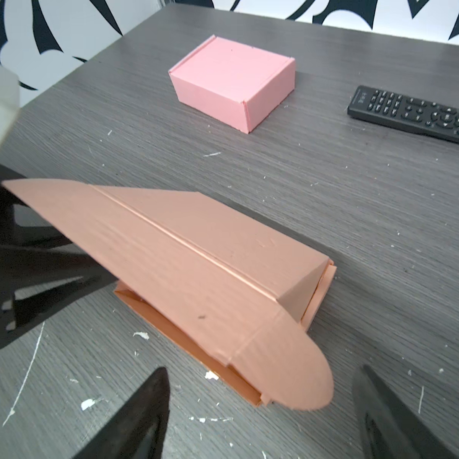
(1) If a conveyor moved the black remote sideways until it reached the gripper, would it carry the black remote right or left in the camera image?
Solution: Left
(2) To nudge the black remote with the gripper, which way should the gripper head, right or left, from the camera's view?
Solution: Right
